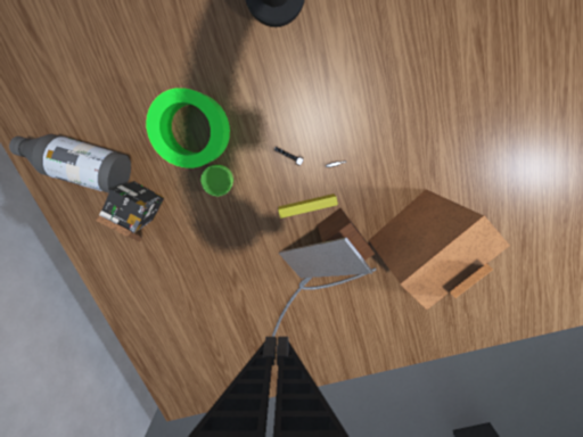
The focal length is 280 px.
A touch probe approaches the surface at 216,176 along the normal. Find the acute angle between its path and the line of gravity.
Roughly 0°.

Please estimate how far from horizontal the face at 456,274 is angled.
Roughly 0°.

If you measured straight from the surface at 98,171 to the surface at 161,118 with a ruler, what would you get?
Roughly 12.2 centimeters.

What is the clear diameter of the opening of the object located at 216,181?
Roughly 4.8 centimeters.

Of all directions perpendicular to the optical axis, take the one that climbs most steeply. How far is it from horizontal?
Roughly 18°.

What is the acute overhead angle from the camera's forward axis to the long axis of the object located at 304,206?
Roughly 79°.

